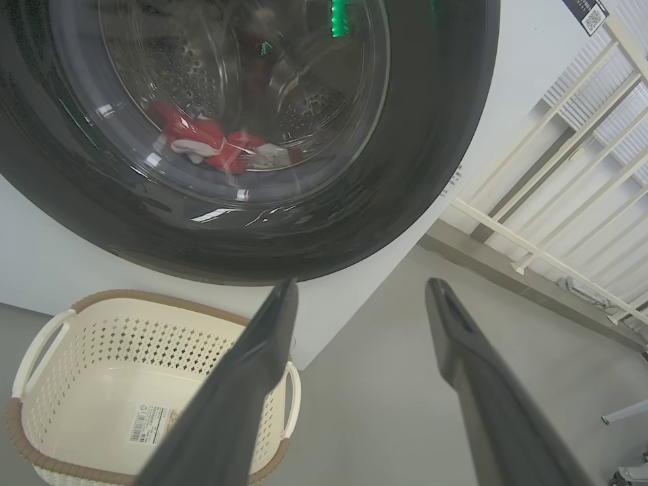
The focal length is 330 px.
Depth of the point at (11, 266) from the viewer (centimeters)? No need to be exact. about 45 centimeters
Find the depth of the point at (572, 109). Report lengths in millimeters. about 1166 millimeters
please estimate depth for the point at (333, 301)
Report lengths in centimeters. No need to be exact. about 52 centimeters
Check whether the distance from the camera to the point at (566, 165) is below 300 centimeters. yes
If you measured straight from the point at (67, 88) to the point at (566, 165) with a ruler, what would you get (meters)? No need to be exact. about 1.63 meters
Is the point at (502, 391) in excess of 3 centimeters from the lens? yes
